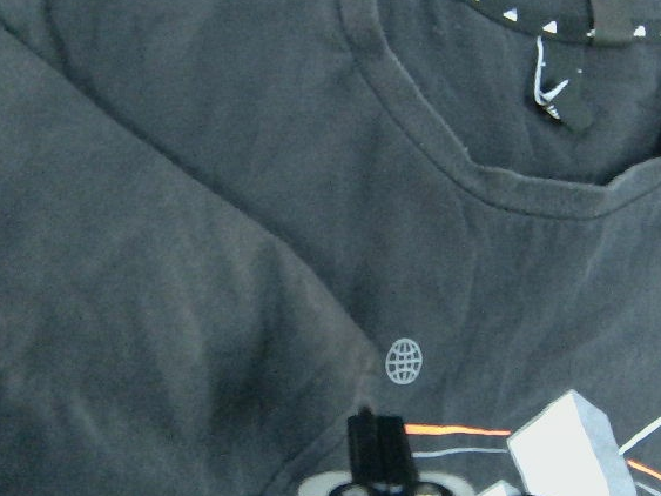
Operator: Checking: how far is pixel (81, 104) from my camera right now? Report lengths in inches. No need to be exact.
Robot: Its depth is about 8 in.
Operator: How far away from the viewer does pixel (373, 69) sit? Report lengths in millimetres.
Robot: 223 mm, roughly.
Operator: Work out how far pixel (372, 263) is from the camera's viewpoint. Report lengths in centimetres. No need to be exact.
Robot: About 22 cm.
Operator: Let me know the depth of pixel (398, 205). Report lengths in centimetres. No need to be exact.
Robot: Roughly 22 cm.
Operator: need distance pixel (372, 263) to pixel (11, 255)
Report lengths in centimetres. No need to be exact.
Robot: Somewhere around 13 cm.
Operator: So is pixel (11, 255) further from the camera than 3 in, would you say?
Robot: Yes
